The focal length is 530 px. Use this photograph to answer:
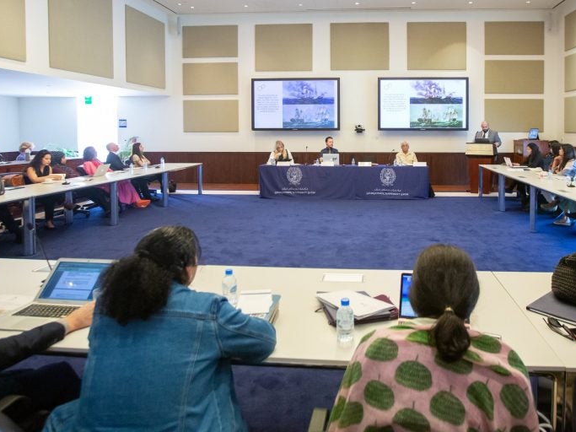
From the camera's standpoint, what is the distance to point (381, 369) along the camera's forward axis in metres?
1.15

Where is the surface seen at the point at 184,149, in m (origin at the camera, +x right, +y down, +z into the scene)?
(-2.49, -1.60, 12.95)

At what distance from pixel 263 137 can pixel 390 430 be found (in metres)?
11.7

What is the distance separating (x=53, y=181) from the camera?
7.08 meters

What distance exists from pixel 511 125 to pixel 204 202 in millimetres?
7051

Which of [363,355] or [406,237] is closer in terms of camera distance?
[363,355]

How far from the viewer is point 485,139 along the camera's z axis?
10.7m

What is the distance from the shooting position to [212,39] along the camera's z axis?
12.5 metres

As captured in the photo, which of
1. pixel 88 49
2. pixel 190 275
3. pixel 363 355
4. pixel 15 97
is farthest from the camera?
pixel 15 97

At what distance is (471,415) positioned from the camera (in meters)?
1.09

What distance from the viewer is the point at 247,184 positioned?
12.7 m

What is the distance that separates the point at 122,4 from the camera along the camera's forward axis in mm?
10652

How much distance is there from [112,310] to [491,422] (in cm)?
96

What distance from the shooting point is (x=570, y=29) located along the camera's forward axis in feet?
35.5

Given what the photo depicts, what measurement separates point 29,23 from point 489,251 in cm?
731

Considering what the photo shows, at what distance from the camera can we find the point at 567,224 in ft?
22.8

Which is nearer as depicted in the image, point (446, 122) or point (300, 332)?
point (300, 332)

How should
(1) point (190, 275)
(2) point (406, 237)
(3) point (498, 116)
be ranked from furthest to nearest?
(3) point (498, 116)
(2) point (406, 237)
(1) point (190, 275)

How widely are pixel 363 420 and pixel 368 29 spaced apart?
38.8 ft

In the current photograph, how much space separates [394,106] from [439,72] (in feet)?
4.16

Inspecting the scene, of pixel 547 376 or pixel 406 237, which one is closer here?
pixel 547 376

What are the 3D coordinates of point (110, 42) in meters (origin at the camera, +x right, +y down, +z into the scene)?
(-3.37, -3.29, 10.25)

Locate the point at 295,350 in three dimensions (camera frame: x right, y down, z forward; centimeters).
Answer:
(3, 45, 177)
